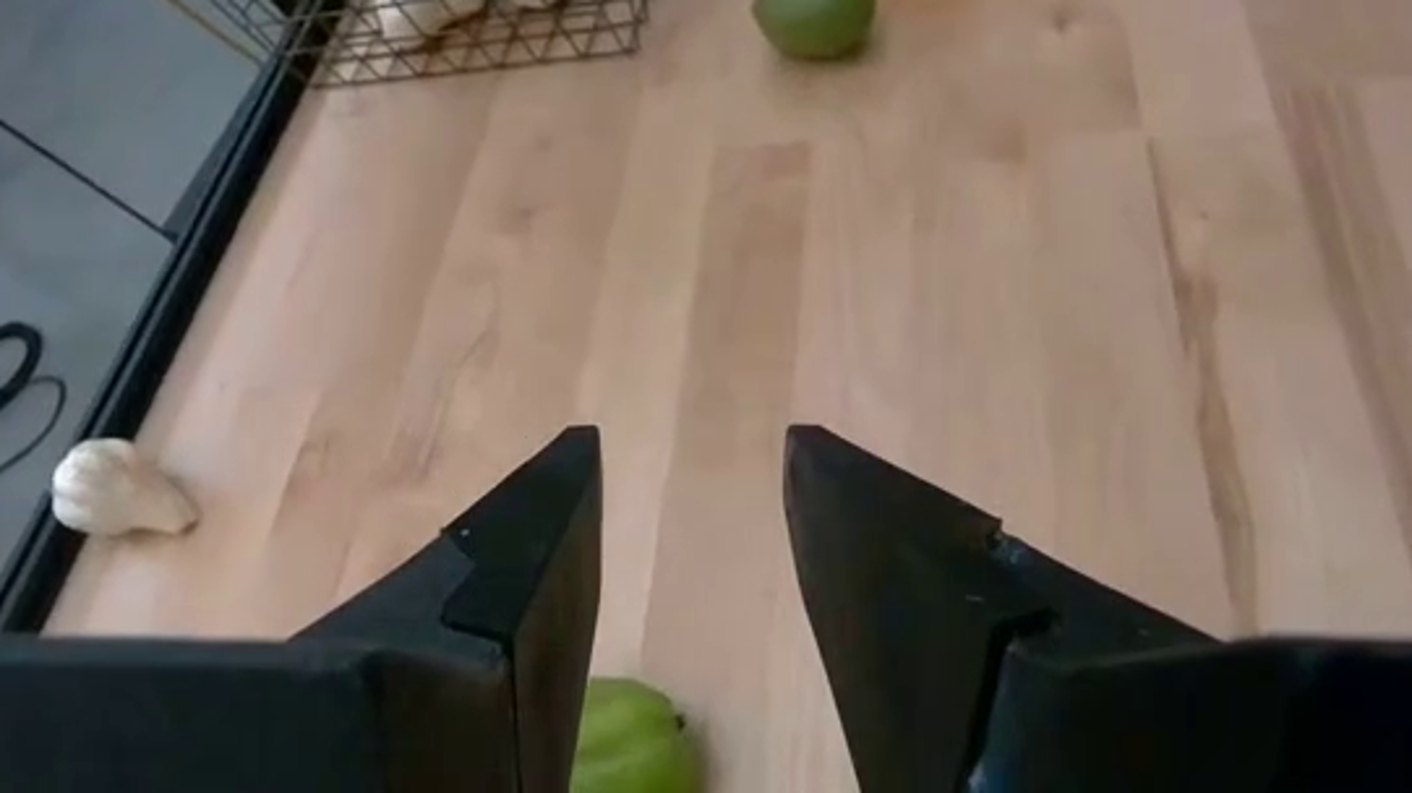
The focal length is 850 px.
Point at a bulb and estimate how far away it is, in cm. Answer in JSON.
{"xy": [121, 496], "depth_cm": 39.1}
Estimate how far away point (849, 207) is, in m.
0.381
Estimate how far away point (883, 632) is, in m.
0.077
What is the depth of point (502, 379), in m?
0.393
